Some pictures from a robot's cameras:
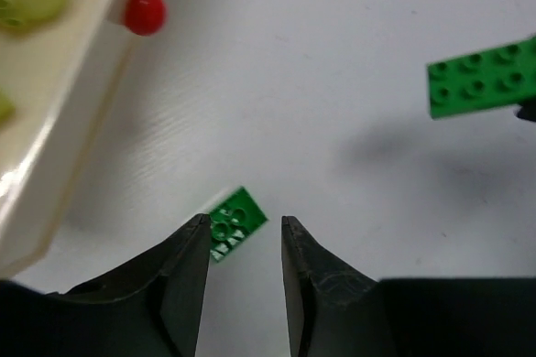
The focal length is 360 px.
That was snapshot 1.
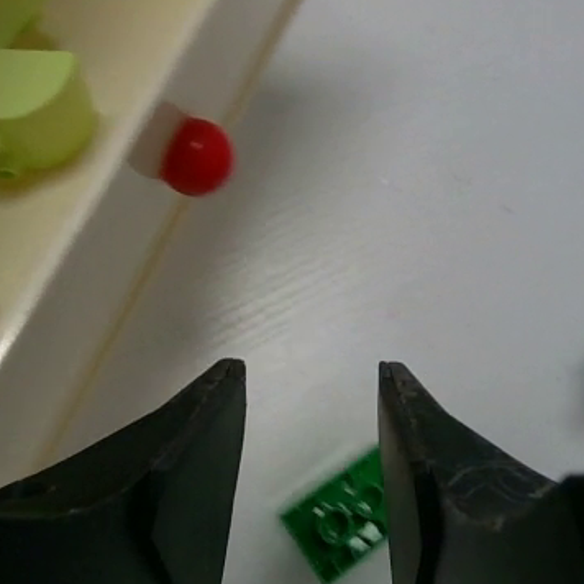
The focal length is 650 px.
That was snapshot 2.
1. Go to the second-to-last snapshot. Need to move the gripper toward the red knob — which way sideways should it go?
left
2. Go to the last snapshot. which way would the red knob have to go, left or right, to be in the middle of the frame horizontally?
right
